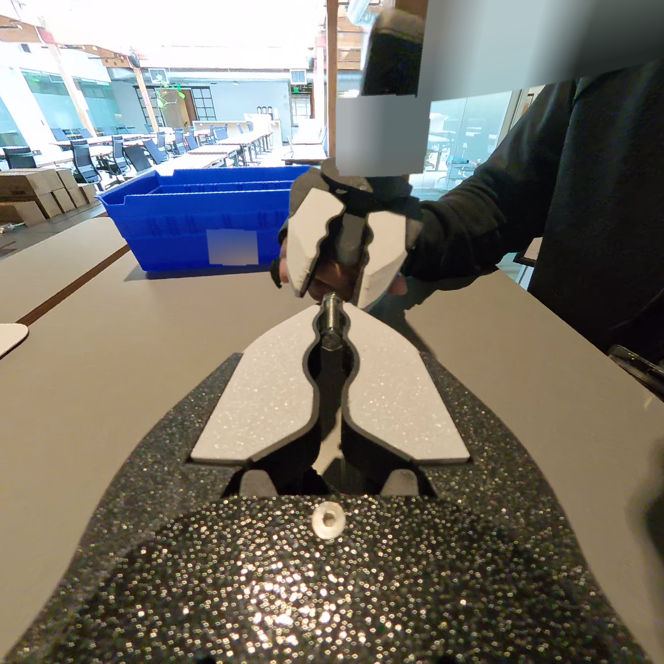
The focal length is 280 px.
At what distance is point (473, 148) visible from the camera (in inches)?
126.93

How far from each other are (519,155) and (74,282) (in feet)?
1.969

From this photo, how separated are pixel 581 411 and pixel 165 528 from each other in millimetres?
276

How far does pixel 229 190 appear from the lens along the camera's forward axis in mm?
518

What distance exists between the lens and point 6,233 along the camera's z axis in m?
1.719

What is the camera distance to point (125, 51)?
15.809 ft

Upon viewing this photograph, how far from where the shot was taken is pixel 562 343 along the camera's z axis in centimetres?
27.6

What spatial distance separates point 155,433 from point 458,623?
70 mm

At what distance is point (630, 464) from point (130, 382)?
0.372 m

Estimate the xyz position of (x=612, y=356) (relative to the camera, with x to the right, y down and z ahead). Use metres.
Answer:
(0.264, 0.023, 0.262)

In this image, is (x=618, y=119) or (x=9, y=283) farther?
(x=9, y=283)

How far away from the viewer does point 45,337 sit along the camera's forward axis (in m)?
0.284

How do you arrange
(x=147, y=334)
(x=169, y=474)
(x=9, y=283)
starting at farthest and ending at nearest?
(x=9, y=283)
(x=147, y=334)
(x=169, y=474)

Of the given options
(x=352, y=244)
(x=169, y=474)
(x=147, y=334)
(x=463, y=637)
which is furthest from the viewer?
(x=147, y=334)

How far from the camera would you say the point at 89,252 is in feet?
1.516

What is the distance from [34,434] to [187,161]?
4.304 m

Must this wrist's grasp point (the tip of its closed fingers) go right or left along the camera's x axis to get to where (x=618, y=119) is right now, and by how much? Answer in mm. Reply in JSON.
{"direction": "right", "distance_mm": 245}

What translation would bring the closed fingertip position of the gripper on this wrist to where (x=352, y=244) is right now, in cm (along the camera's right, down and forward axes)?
(1.7, -6.1, 8.0)

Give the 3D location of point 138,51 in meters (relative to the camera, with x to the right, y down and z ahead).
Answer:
(-3.359, -4.874, 4.844)

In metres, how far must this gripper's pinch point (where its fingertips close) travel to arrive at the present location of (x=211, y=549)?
0.110

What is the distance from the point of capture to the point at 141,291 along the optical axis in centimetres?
36.0

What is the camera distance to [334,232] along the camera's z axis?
0.193 meters

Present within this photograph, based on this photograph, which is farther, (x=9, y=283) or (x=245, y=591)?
(x=9, y=283)

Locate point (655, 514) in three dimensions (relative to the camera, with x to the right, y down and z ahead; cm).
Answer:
(18.4, 10.3, 15.8)

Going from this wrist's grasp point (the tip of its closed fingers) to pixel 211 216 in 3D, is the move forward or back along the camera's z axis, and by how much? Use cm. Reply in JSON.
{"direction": "forward", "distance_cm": 21.8}

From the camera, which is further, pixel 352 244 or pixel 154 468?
pixel 352 244

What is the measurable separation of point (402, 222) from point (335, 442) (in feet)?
0.524
